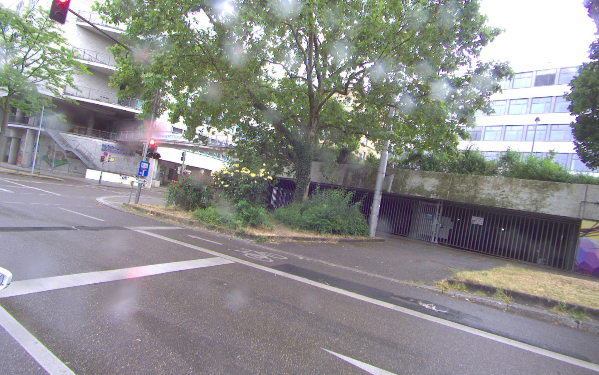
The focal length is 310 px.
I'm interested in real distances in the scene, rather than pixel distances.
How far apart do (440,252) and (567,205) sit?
6395 millimetres

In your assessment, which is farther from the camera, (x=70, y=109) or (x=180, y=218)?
(x=70, y=109)

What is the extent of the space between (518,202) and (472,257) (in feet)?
14.2

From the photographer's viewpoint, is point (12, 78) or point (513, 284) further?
point (12, 78)

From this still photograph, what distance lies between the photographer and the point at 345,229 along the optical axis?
13396 mm

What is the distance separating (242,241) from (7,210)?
687 centimetres

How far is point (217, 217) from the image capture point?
35.5ft

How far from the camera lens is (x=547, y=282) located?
7873 mm

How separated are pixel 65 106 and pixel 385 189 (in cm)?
4483

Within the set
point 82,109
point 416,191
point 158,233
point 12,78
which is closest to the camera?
point 158,233

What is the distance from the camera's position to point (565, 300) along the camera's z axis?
238 inches

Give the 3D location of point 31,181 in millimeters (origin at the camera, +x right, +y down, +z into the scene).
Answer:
(-20481, -1096, 23461)

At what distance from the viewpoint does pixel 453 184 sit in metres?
17.4

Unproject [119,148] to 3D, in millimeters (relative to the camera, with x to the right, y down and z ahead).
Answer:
(-22388, -5648, 37893)

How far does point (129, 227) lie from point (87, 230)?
1422 millimetres

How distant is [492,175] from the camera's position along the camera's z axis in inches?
667

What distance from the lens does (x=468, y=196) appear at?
1678 centimetres

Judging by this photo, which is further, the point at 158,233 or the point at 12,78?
the point at 12,78

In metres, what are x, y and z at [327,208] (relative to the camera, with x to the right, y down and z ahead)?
(1.10, 0.50, 12.64)

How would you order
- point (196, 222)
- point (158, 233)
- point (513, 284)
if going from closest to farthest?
point (513, 284) < point (158, 233) < point (196, 222)

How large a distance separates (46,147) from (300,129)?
35.4 metres

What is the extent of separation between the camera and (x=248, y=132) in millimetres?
19863

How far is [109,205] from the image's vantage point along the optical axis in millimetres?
13863
